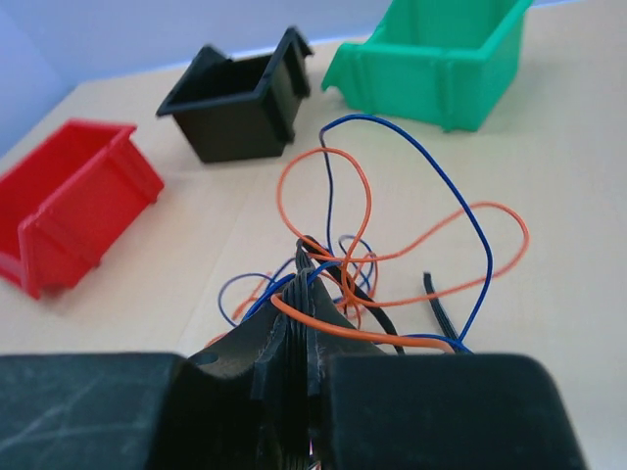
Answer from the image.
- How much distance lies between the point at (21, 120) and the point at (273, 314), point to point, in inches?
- 32.2 inches
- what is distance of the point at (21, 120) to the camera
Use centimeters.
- 69.0 centimeters
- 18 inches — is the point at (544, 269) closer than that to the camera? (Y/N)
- Y
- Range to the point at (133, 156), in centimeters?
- 38.8 centimeters
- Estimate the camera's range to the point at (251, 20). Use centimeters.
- 57.6 centimeters
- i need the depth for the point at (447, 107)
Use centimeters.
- 34.0 centimeters
